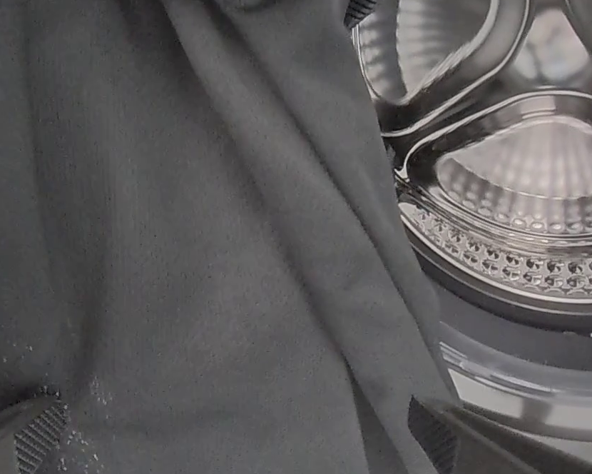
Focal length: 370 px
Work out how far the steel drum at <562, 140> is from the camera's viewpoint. 39.0 cm.
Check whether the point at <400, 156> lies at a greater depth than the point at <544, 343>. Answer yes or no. Yes.
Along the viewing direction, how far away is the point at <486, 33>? 35.7 cm.
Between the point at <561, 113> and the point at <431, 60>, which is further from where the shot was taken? The point at <431, 60>.
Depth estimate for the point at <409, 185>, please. 53.2 cm.
